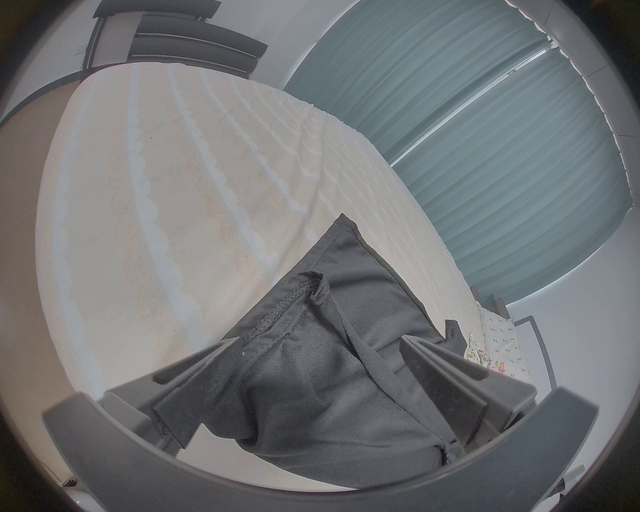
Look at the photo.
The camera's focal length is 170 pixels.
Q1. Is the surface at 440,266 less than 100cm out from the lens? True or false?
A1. True.

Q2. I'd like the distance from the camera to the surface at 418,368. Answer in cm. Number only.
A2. 7.0

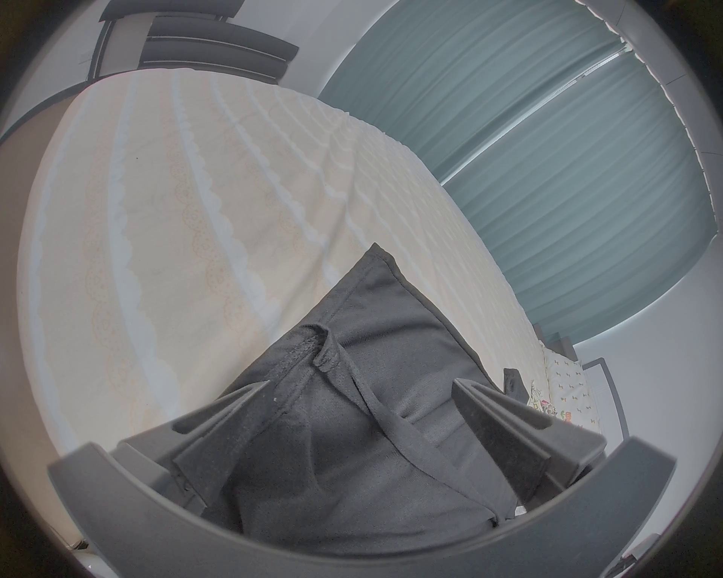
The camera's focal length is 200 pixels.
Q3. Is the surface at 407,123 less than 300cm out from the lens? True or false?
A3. True.

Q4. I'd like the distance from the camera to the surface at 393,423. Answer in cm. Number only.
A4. 12.8

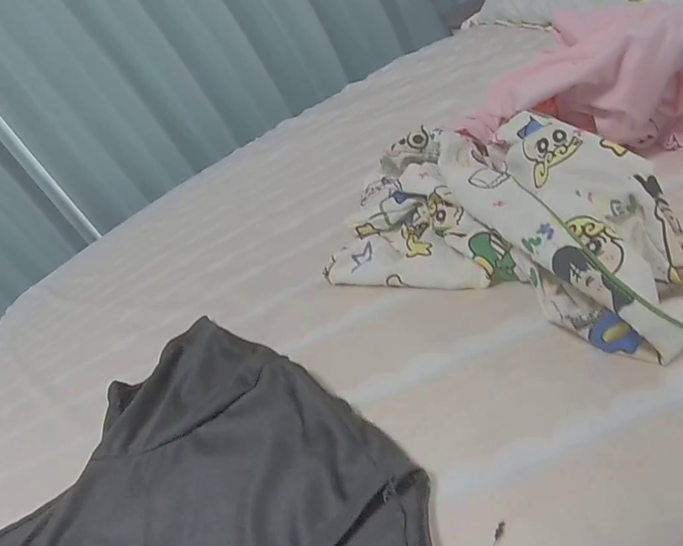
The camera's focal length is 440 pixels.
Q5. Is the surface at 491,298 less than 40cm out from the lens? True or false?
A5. True.

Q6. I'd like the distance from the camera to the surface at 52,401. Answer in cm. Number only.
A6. 44.6

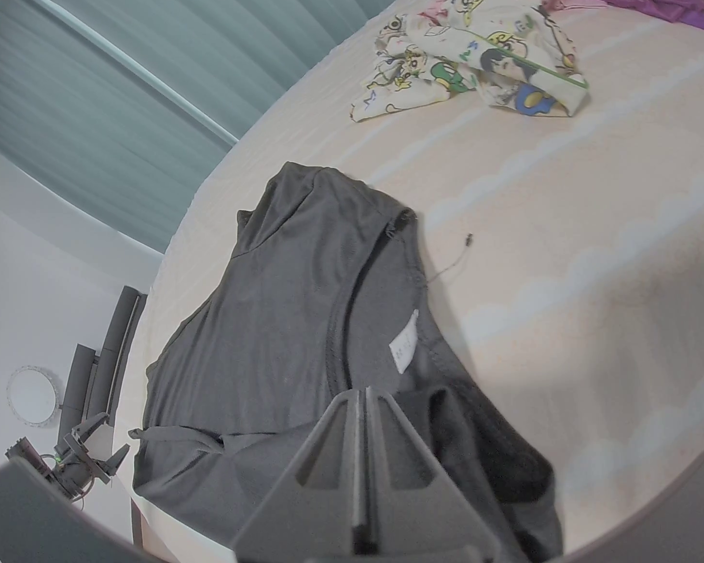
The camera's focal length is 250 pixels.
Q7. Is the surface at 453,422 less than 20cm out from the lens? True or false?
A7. True.

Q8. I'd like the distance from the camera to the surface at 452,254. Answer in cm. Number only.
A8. 13.7

